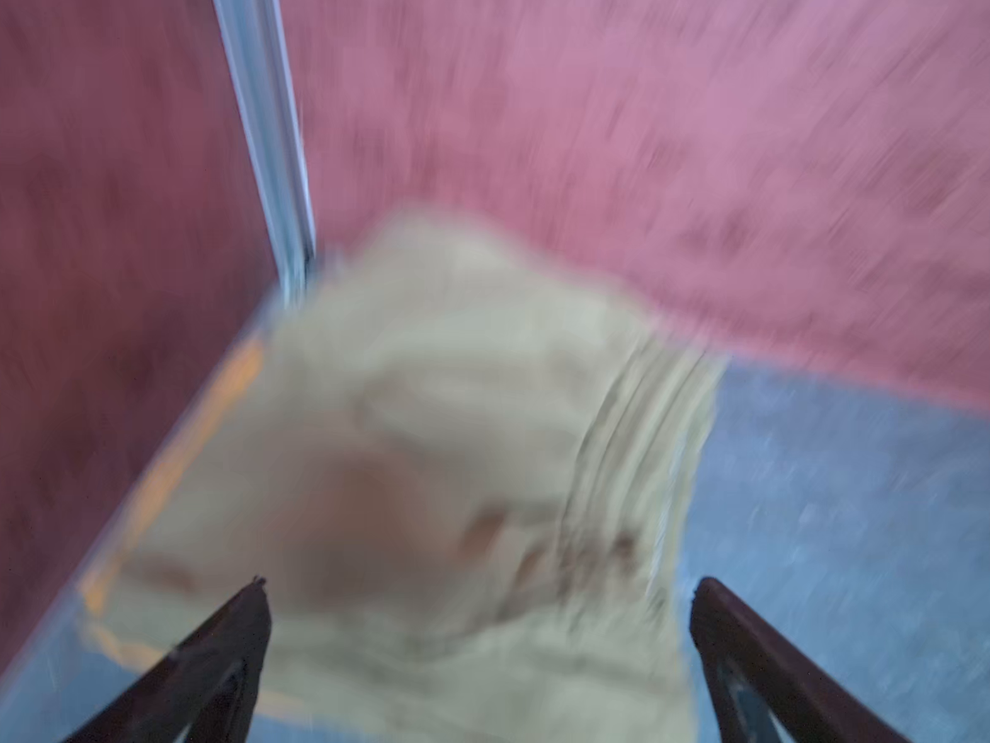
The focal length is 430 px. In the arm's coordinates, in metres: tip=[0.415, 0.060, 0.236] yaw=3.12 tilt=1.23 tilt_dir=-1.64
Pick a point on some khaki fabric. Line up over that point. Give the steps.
Khaki fabric: at (444, 468)
Going straight down, the gripper lands at: (428, 712)
Gap right in the image ≈ -0.002 m
Gap up in the image ≈ 0.090 m
Image right, in the arm's axes = (cos(yaw), sin(yaw)) = (cos(3.12), sin(3.12)) = (-1.000, 0.022)
Image up, in the arm's axes = (-sin(yaw), cos(yaw)) = (-0.022, -1.000)
Move = gap right · image right + gap up · image up = -0.002 · (-1.000, 0.022) + 0.090 · (-0.022, -1.000) = (0.000, -0.090) m
Target = tip + move = (0.415, 0.060) + (0.000, -0.090) = (0.415, -0.030) m
Distance to move = √(0.000² + (-0.090)²) = 0.090 m
Lined up already (within 0.02 m)? 0.090 ≥ 0.02, so no
